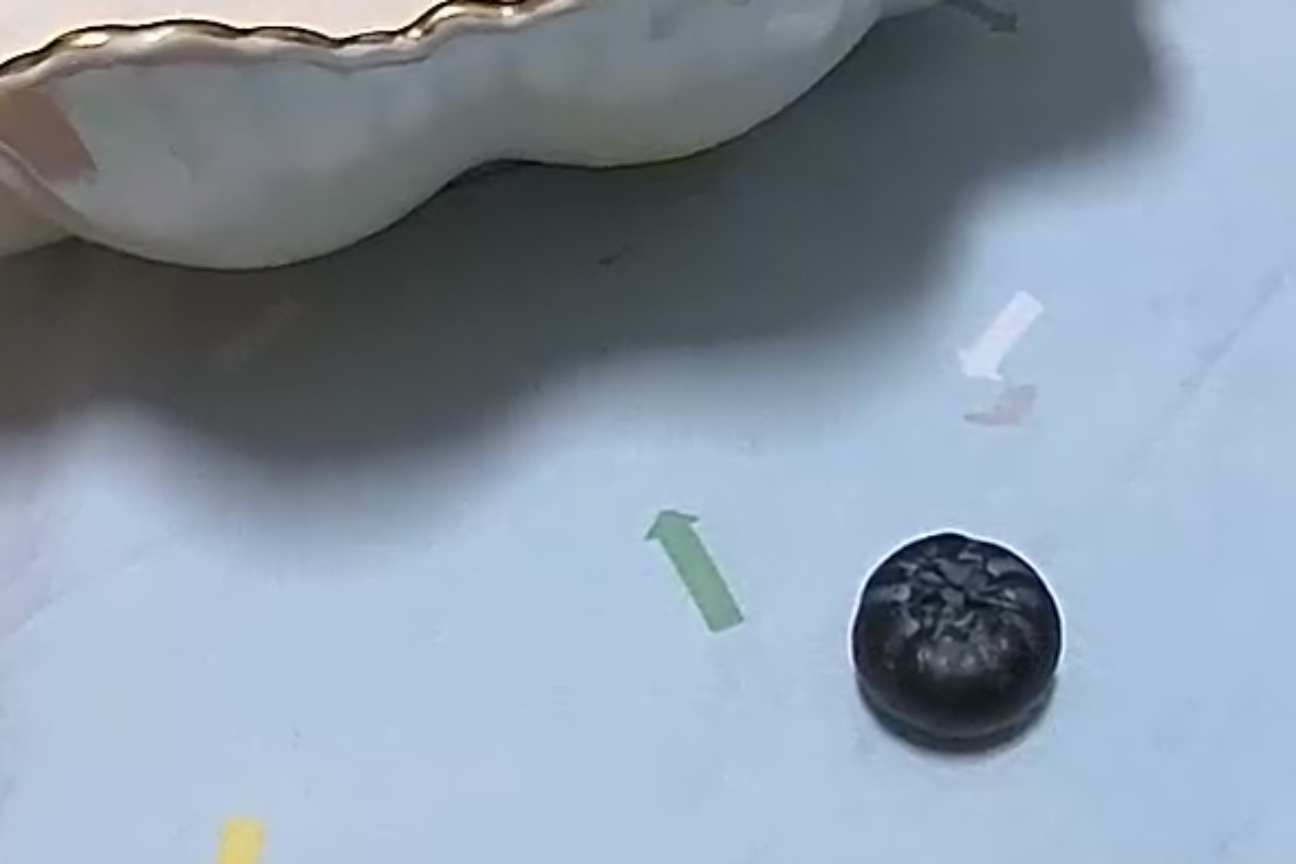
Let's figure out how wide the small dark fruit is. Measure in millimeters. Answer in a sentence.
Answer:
The real-world width of the small dark fruit is close to 21 millimetres.
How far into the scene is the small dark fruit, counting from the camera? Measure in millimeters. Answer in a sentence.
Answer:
The small dark fruit appears at a camera distance of 129 millimetres.
